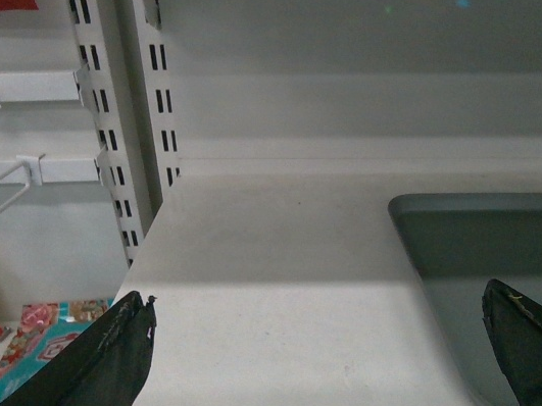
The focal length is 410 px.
Input: What's the camera's distance to the spot at pixel (153, 56)?
Output: 457 millimeters
Input: Less than 1000 millimeters between the lens and the spot at pixel (358, 160)? Yes or no?
Output: Yes
Input: I need to know which is nearer the camera, the spot at pixel (380, 182) or the spot at pixel (181, 368).
Output: The spot at pixel (181, 368)
Input: Guess how far the spot at pixel (405, 364) is from the lens.
Output: 266 millimeters
Input: What depth does the camera see the spot at pixel (401, 266) at?
Output: 357 millimeters
Input: How far is the spot at pixel (153, 56) away from the spot at pixel (401, 266)?
Output: 341 millimeters
